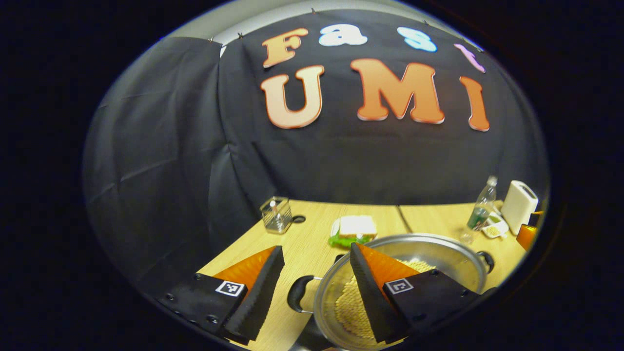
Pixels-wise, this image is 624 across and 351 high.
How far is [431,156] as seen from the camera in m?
0.441

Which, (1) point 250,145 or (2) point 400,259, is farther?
(1) point 250,145

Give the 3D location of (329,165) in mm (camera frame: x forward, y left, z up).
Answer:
(583, -64, 51)

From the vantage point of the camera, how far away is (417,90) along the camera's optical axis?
0.372 meters

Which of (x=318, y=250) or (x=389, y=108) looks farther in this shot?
(x=389, y=108)

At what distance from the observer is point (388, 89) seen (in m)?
0.409

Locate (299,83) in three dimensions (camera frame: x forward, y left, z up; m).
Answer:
(0.505, 0.054, 0.420)

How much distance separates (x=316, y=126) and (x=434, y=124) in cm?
44.1

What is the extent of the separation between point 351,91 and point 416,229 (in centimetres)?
54.5

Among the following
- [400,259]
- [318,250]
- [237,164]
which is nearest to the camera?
[400,259]

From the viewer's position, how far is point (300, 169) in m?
0.632

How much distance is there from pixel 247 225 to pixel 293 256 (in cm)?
49.9

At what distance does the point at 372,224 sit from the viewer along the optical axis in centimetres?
35.7

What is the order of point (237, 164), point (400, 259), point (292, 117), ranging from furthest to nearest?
1. point (237, 164)
2. point (292, 117)
3. point (400, 259)

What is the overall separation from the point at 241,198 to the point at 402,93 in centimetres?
87.0

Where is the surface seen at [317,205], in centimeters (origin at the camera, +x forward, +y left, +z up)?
(57.6, -1.6, -12.0)

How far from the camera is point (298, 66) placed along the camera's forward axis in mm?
476

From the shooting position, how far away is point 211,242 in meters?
0.532

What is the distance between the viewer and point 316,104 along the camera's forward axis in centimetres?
51.4

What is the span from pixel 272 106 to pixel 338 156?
14.22 inches

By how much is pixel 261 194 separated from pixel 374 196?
0.520 metres

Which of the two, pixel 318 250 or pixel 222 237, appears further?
pixel 222 237

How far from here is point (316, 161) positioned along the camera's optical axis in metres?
0.595
